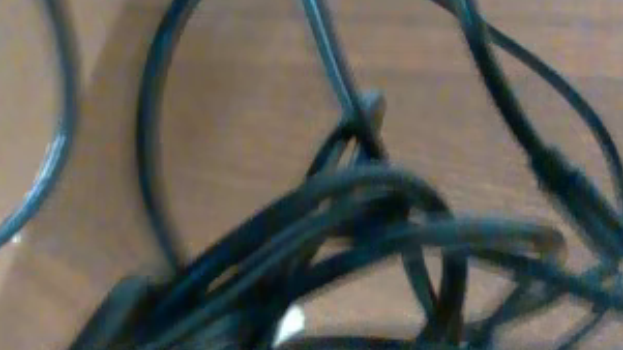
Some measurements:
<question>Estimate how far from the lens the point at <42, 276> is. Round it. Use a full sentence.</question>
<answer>From the viewpoint of this photo, the point at <42, 276> is 81cm away.</answer>
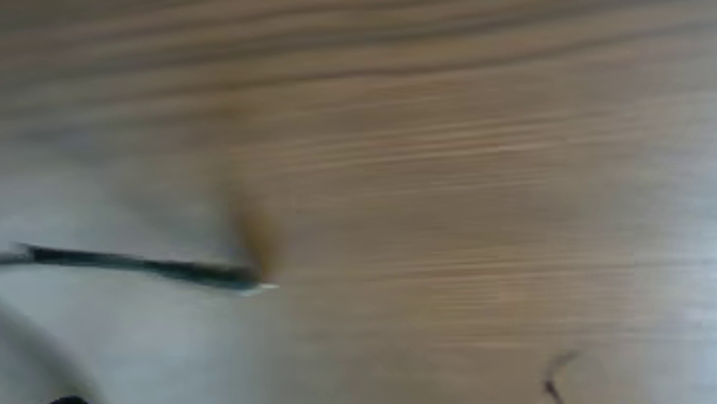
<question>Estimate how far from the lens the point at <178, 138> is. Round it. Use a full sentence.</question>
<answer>From the viewpoint of this photo, the point at <178, 138> is 23cm away.</answer>
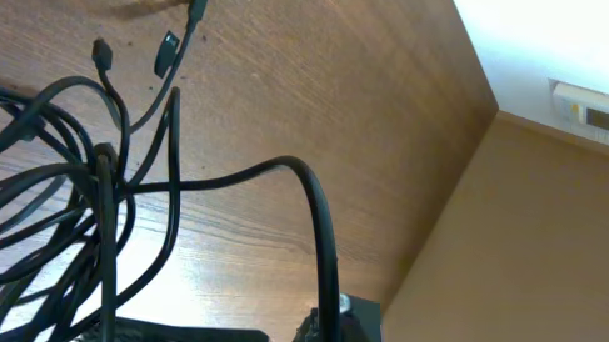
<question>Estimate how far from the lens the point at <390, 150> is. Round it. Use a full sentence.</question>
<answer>From the viewpoint of this photo, the point at <390, 150> is 63cm away.</answer>
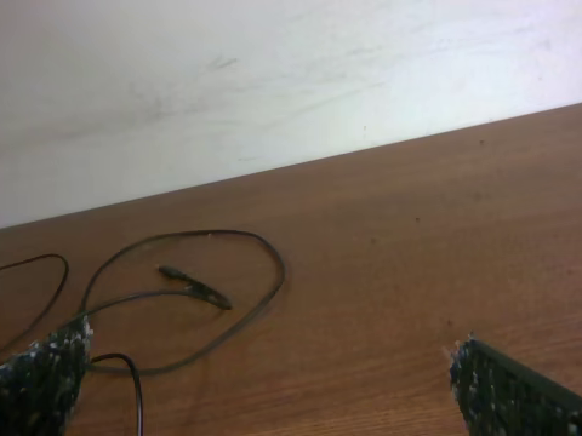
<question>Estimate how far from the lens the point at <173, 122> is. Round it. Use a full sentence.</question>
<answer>From the viewpoint of this photo, the point at <173, 122> is 59cm away.</answer>
